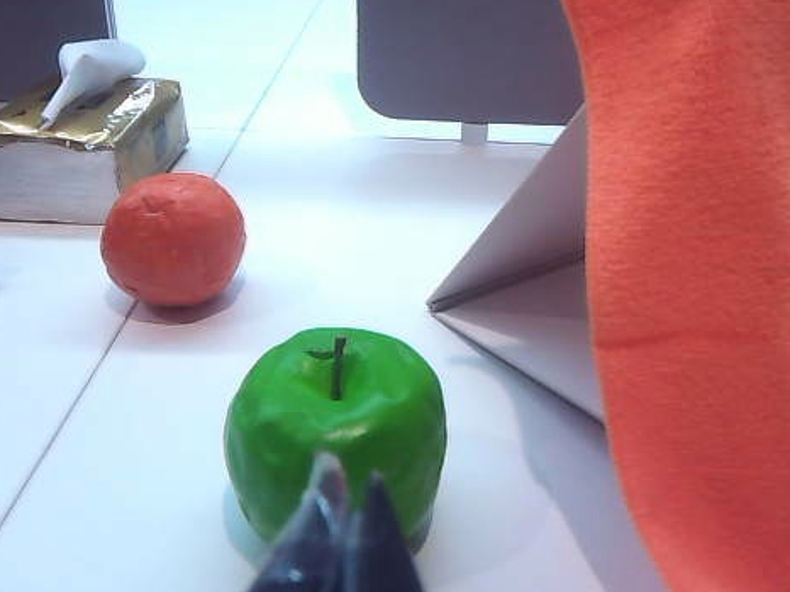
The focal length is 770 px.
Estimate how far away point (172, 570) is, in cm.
27.7
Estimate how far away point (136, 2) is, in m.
1.081
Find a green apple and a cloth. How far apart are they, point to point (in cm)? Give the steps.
Green apple: at (338, 441), depth: about 24.9 cm
Cloth: at (767, 231), depth: about 24.4 cm
Gap in the image plane: about 15.2 cm
Depth gap = 24.9 - 24.4 = 0.5 cm
Total distance = sqrt(gap in the image plane^2 + depth gap^2) = sqrt(15.2^2 + 0.5^2) = 15.2 cm
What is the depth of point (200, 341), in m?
0.397
